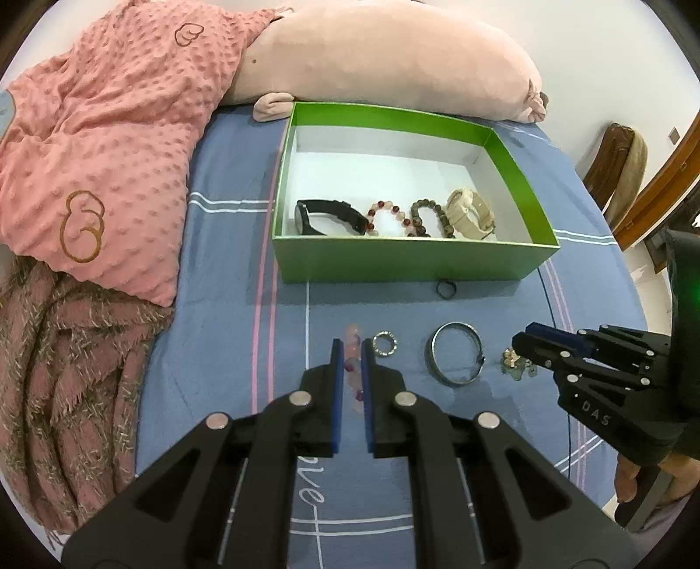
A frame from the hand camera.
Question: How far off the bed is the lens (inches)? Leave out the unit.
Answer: 9.0

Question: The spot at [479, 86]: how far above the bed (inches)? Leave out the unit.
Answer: 3.7

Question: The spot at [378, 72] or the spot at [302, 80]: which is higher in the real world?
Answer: spot at [378, 72]

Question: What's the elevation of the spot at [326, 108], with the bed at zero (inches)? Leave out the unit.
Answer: 2.6

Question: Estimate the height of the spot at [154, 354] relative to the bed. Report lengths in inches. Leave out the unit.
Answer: 0.0

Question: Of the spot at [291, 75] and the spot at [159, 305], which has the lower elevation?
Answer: spot at [159, 305]

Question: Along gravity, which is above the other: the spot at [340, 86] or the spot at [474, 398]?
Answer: spot at [340, 86]

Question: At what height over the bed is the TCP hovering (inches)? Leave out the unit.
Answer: 3.8

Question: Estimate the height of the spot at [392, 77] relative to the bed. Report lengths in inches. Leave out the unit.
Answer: 3.0

